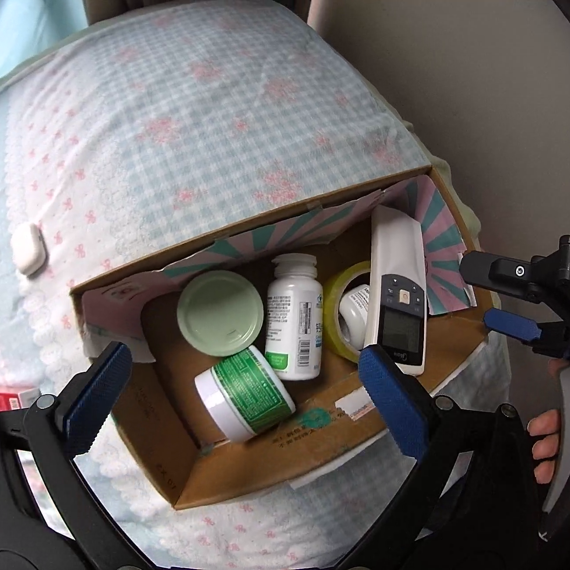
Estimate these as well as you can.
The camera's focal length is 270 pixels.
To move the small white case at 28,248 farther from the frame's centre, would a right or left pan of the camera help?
Right.
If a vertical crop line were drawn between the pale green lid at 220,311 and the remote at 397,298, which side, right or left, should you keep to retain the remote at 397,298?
Right.
